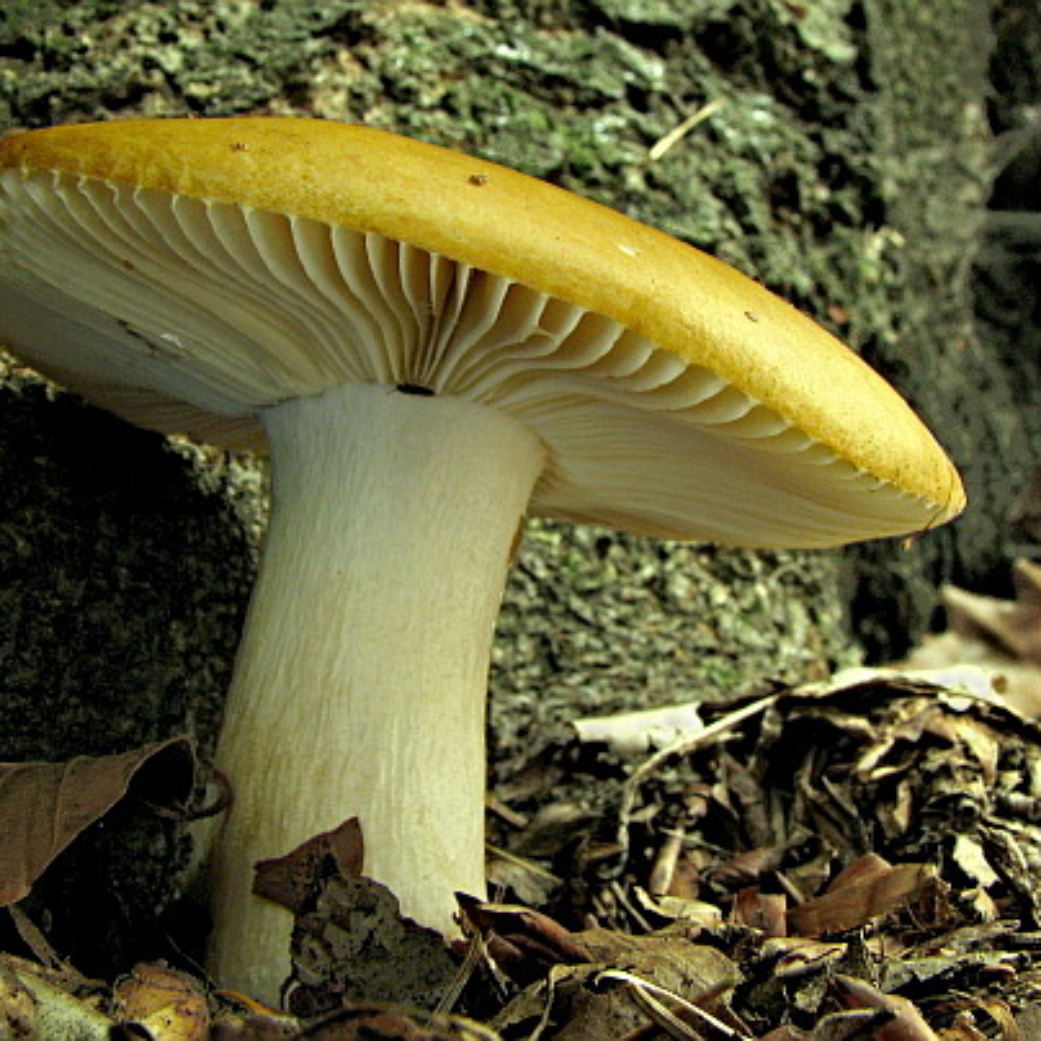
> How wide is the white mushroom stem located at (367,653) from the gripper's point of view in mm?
24 mm
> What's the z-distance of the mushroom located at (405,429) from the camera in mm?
168 mm
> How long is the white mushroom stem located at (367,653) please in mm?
62 mm
